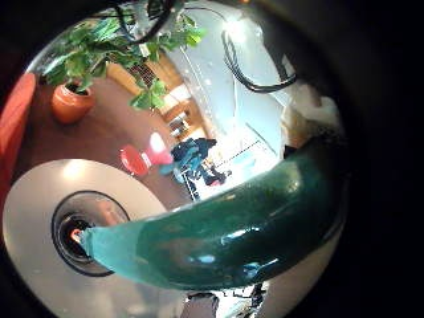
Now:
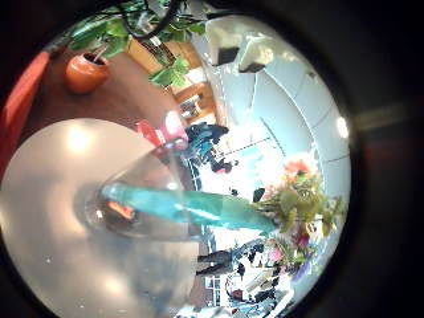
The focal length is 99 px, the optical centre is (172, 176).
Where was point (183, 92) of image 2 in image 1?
[170, 111]
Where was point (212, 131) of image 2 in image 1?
[199, 146]
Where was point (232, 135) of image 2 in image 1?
[221, 146]
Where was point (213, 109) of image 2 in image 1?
[201, 123]
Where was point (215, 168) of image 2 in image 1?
[208, 182]
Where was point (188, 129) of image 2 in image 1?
[176, 147]
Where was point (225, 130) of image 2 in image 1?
[213, 142]
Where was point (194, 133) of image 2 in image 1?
[182, 150]
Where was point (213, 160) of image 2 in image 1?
[206, 174]
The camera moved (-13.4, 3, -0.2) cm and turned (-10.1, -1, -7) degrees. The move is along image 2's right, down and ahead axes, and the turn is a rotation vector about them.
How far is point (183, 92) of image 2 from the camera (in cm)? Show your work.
In image 1: (170, 111)
Lens distortion: too large to triangulate
Estimated depth: about 523.5 cm
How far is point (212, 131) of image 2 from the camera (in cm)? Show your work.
In image 1: (199, 146)
Lens distortion: small
Without the rotation = (199, 146) rotated by (10.1, 1, 7) degrees = (208, 129)
Shift in x = 208 - 212 = -4 px, too small to triangulate
Estimated depth: about 212.3 cm
